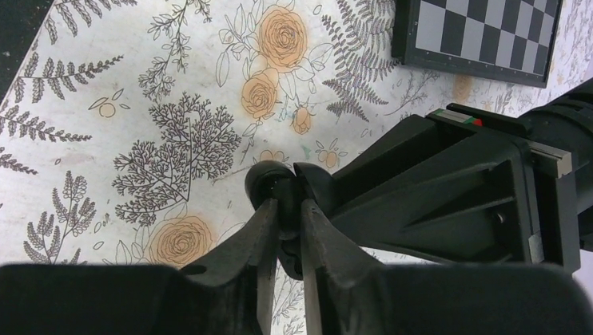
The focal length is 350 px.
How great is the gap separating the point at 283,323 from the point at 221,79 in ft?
0.643

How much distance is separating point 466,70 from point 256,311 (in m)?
0.336

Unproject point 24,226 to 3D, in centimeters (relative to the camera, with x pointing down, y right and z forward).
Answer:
(2.8, -12.9, 16.0)

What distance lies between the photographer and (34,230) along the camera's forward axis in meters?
0.163

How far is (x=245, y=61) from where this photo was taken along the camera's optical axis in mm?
212

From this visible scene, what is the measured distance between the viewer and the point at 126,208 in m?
0.187

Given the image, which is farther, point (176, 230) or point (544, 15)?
point (544, 15)

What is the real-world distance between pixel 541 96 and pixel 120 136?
575 mm

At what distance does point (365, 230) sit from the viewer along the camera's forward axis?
15.2 centimetres

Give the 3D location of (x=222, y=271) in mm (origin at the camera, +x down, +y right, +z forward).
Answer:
(22, -16, 73)

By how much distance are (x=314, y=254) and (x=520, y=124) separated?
12.1cm

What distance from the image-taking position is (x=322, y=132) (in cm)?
26.4

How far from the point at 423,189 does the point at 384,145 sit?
38mm

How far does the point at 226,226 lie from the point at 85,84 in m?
0.117

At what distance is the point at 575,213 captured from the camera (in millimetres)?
155

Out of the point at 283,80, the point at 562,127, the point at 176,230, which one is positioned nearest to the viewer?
the point at 562,127

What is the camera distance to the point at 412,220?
0.156 m

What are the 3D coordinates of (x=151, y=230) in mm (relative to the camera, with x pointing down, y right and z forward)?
(36, -84, 198)

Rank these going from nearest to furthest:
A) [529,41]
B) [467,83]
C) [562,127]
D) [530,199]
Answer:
[530,199], [562,127], [467,83], [529,41]

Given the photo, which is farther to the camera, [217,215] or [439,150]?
[217,215]

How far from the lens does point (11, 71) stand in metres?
0.146

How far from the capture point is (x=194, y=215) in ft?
0.697

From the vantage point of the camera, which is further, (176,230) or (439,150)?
(176,230)
